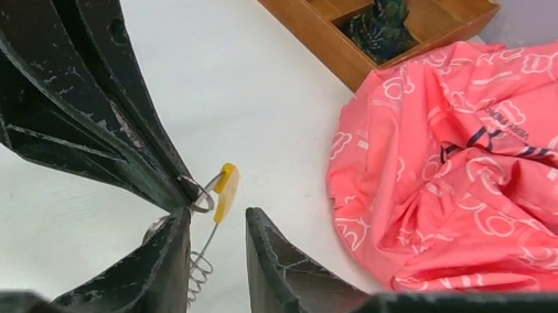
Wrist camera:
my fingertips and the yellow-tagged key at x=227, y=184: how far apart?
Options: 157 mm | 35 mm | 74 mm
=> 74 mm
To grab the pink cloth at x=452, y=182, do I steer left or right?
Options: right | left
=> right
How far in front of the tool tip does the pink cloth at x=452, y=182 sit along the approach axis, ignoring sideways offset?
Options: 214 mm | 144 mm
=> 144 mm
